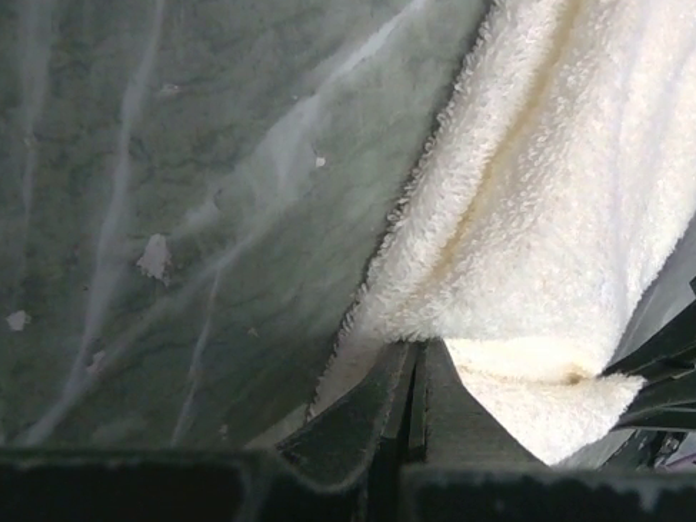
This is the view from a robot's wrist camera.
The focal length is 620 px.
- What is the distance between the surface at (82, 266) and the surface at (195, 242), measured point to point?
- 17 millimeters
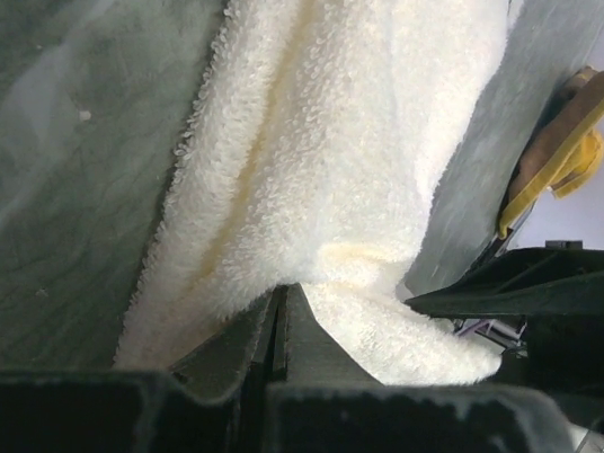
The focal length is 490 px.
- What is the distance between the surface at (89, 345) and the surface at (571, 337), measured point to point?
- 206 millimeters
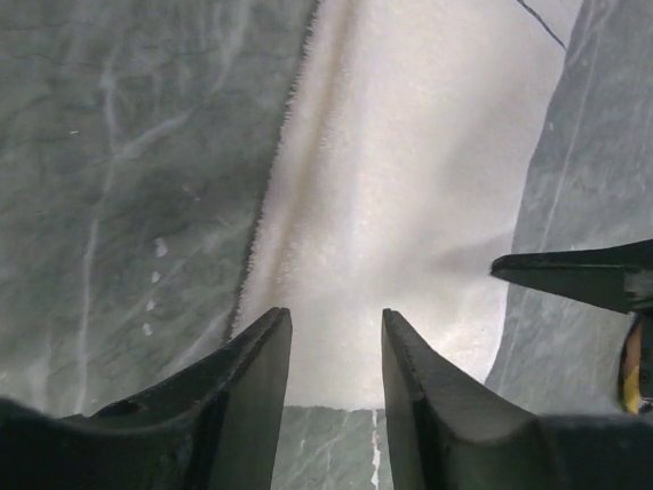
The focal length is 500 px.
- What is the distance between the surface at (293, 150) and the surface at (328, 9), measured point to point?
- 57 millimeters
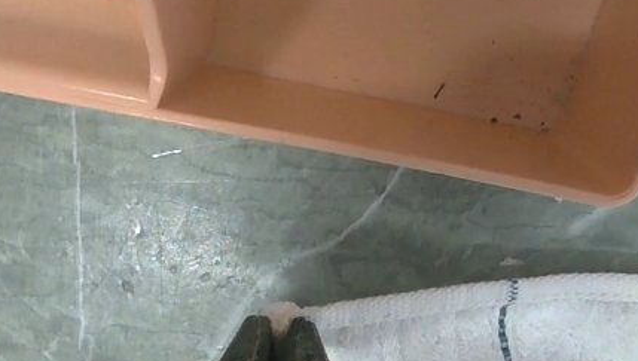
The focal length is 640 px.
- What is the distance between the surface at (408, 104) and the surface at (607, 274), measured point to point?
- 68 millimeters
